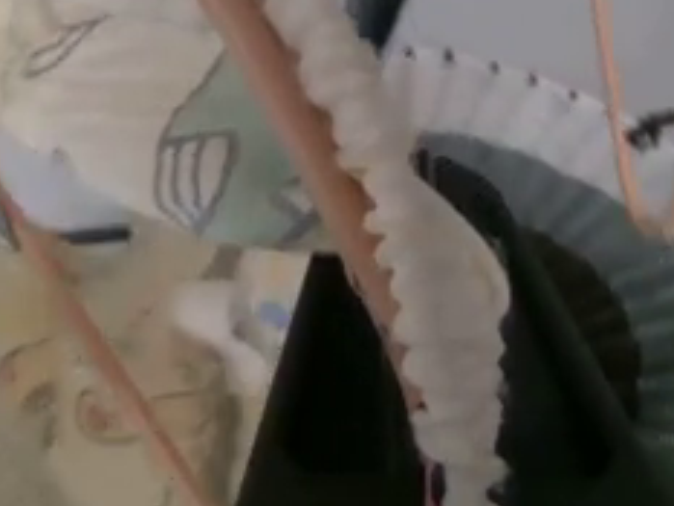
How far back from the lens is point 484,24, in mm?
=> 1274 millimeters
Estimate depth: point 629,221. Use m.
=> 0.939 meters
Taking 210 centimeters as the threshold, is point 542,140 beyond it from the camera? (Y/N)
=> N
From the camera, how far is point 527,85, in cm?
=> 79.5 centimeters
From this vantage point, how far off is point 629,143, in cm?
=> 80.7 centimeters
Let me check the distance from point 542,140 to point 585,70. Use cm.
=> 48.1 centimeters
